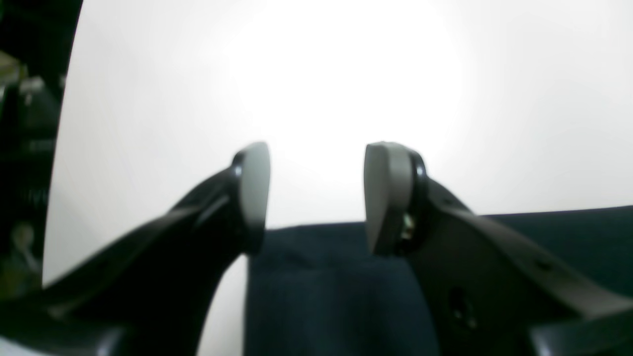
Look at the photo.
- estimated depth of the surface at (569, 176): 19.2 centimeters.
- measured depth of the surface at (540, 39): 20.9 centimeters.
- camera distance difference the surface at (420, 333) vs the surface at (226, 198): 9.9 centimeters.
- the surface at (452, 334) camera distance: 7.5 centimeters.
